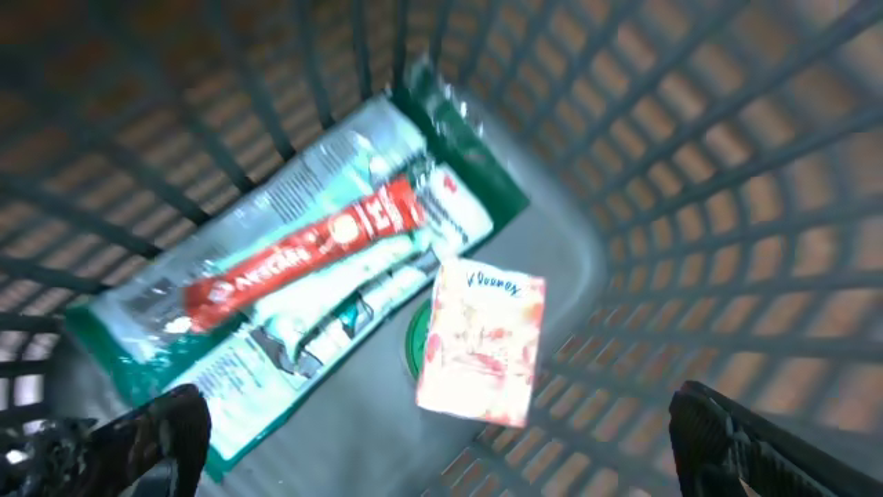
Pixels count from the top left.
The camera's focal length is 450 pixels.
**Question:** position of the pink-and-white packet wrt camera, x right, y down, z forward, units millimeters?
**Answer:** (23, 24, 221)

